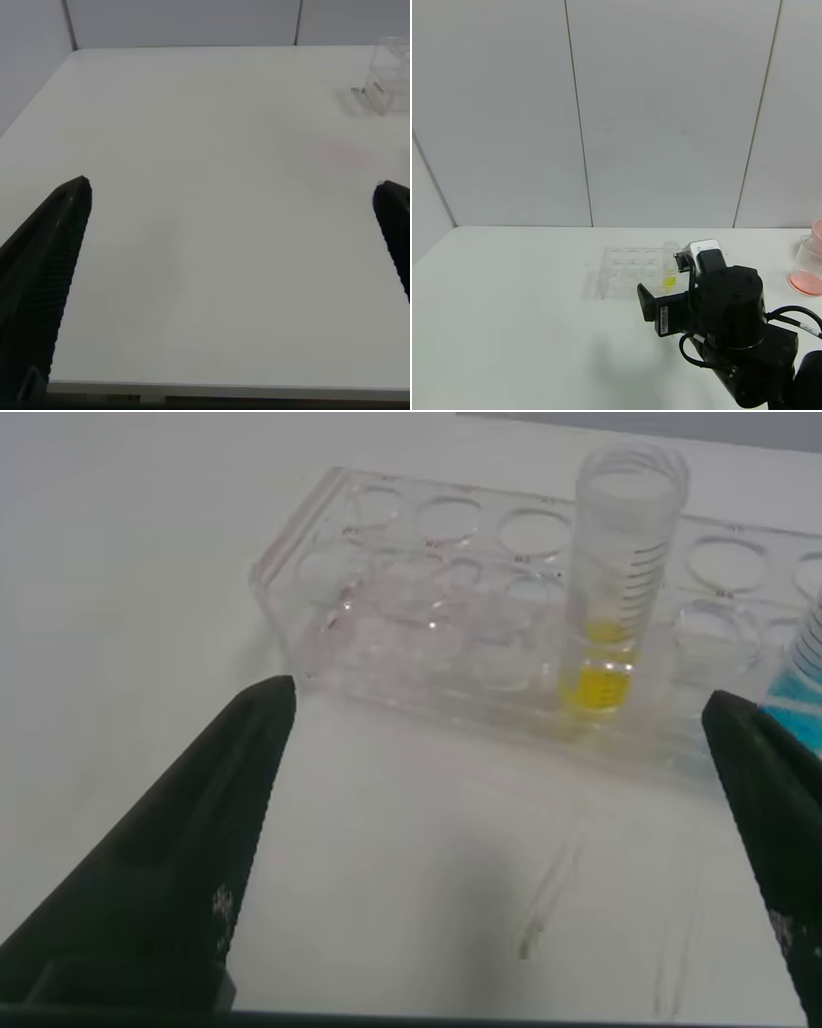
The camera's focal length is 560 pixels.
Compute the norm of the vector from the yellow tube near (617, 592) to the surface at (479, 582).
Best guess: 10.4 cm.

What's the distance from my viewpoint to the yellow tube near (617, 592)?
Roughly 18.4 cm from the viewpoint.

Depth of the surface at (738, 914) from the viewer?
It's 19.6 cm away.

How far is the surface at (479, 582) from where the picture was taken?
Approximately 27.9 cm.

the surface at (331, 917) vs the surface at (376, 762), which is further away
My answer is the surface at (376, 762).

How far away does the surface at (475, 502) sit from the point where this was shot?
It's 34.9 cm away.

